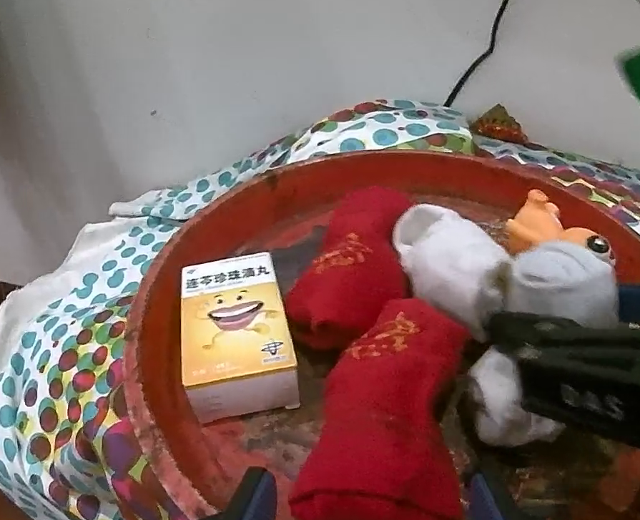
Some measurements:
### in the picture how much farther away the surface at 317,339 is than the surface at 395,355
about 4.7 cm

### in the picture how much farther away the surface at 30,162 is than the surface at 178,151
about 14.0 cm

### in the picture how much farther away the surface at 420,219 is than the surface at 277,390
about 4.6 cm

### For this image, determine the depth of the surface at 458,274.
about 19.4 cm

